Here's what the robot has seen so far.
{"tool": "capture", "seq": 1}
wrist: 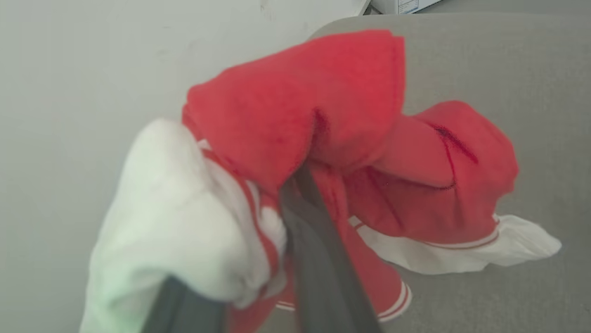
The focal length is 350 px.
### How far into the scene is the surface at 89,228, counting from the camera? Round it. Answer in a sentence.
It's roughly 43 cm from the lens.

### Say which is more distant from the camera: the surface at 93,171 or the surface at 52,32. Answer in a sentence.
My answer is the surface at 93,171.

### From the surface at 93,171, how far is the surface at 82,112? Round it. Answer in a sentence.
The distance is about 7 cm.

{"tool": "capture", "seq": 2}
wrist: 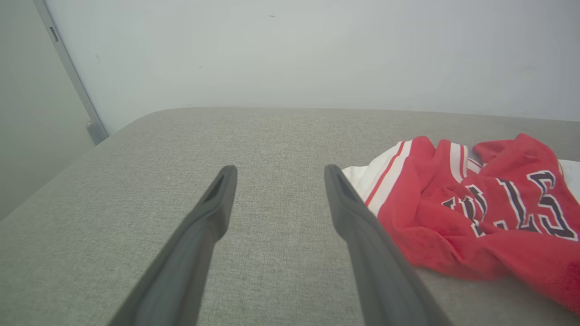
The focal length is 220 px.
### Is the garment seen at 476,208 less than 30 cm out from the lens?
Yes

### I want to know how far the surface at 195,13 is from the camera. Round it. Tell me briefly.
About 53 cm from the camera.

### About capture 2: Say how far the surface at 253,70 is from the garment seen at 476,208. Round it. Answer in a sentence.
That's roughly 56 cm.

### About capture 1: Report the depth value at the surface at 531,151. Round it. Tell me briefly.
34 cm.

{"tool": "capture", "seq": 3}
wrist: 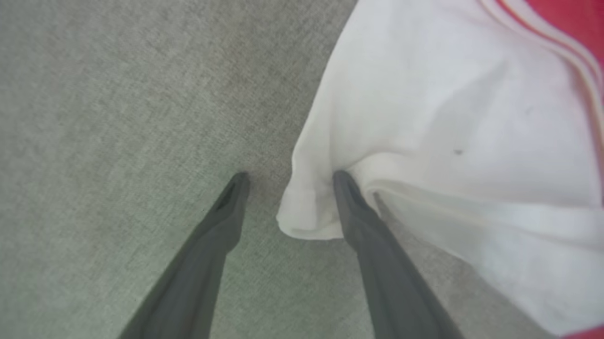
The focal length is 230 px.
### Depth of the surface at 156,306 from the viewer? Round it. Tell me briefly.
5 cm or so.

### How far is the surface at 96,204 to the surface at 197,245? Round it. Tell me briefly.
About 8 cm.

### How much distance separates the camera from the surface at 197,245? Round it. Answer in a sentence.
It's roughly 7 cm from the lens.

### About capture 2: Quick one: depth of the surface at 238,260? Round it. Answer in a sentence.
I'd say 19 cm.

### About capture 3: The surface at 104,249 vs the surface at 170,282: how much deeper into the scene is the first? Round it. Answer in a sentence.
The gap is 5 cm.

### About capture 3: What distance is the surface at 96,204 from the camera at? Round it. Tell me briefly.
About 11 cm.

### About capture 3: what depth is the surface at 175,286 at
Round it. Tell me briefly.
5 cm, roughly.

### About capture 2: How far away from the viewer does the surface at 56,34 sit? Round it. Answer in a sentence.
The camera is 57 cm from the surface at 56,34.

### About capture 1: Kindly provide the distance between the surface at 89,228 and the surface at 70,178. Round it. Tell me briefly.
Estimated: 8 cm.

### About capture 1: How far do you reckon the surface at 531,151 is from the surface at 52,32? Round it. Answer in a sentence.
I get 49 cm.

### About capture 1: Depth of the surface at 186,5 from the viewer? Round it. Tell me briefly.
Somewhere near 44 cm.

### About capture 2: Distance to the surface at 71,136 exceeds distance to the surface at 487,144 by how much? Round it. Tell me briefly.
38 cm farther.

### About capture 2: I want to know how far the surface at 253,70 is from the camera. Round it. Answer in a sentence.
I'd say 60 cm.

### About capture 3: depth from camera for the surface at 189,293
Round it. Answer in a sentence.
I'd say 6 cm.

